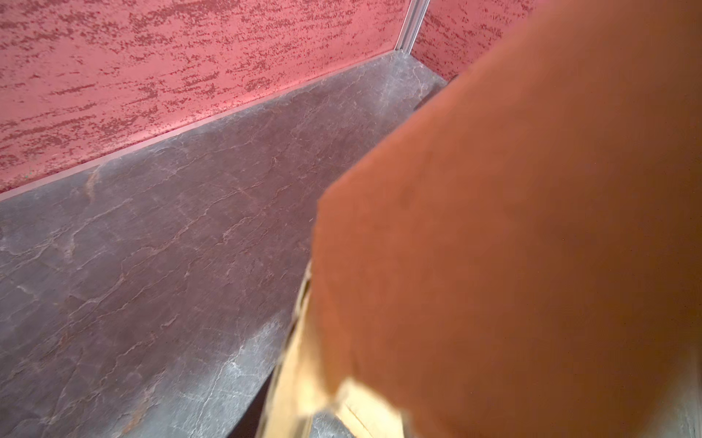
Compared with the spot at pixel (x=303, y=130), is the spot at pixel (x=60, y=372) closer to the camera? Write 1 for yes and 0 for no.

1

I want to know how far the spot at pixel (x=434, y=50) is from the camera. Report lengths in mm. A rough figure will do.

Around 659 millimeters

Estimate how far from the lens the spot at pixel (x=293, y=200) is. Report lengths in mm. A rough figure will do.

Around 330 millimeters

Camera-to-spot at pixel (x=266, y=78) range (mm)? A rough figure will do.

Around 431 millimeters

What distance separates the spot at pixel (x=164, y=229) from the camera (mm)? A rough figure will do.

Around 271 millimeters

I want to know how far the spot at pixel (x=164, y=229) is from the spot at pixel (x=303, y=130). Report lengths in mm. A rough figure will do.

Around 235 millimeters

